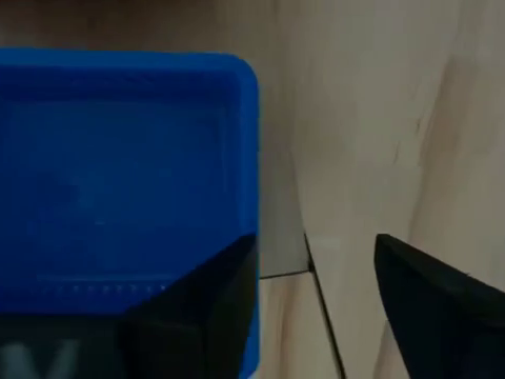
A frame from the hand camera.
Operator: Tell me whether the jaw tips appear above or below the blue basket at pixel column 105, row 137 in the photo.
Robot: below
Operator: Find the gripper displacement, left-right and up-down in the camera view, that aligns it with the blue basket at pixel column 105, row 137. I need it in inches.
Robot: 3.8 to the left / 1.0 up
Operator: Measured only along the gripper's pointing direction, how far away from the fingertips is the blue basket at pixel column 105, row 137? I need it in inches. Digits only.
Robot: 2.4
